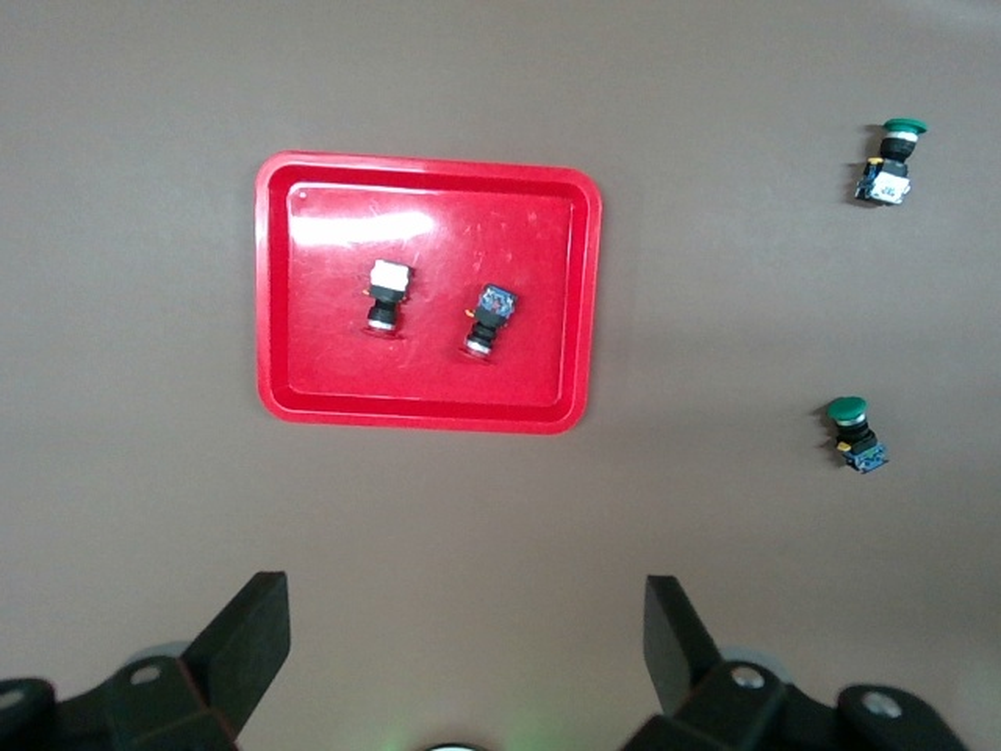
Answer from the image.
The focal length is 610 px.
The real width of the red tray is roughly 333 millimeters.
